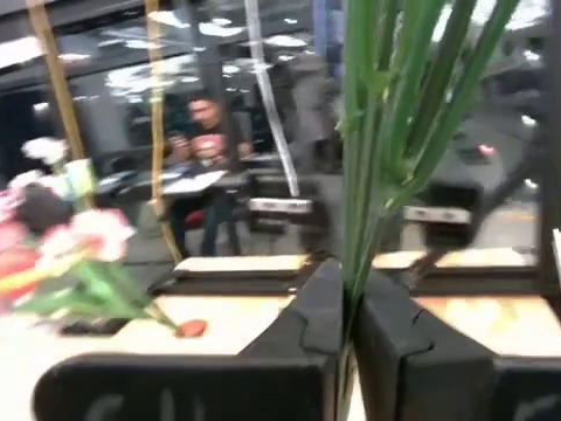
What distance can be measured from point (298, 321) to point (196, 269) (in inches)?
32.66

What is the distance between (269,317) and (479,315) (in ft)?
1.110

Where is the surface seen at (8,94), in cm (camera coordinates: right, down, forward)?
(-254.6, -109.2, 366.7)

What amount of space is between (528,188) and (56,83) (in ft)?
13.088

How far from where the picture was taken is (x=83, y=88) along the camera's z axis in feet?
11.812

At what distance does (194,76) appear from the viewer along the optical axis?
3.346 metres

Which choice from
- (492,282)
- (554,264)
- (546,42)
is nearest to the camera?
(546,42)

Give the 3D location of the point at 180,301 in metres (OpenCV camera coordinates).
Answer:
(-0.198, 0.181, 0.762)

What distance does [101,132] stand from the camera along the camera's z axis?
3670 millimetres

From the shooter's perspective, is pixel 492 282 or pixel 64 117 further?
pixel 64 117

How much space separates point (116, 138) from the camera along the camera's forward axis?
365.0cm

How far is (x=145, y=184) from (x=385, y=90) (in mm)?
2340

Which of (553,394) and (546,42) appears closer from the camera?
(553,394)

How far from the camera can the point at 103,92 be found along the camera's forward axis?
3.579 meters

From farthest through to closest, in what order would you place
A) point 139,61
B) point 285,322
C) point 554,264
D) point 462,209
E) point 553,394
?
point 139,61, point 554,264, point 462,209, point 285,322, point 553,394

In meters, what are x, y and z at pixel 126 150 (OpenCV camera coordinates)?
(-1.445, -0.567, 3.644)

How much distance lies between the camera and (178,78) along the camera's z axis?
3374 mm

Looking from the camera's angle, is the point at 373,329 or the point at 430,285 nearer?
the point at 373,329

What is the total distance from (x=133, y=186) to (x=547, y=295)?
213.4 centimetres

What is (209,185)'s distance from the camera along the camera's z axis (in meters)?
2.113

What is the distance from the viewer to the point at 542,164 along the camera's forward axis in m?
0.508

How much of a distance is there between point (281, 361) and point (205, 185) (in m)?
2.140

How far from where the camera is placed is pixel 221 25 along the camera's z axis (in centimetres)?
319.8
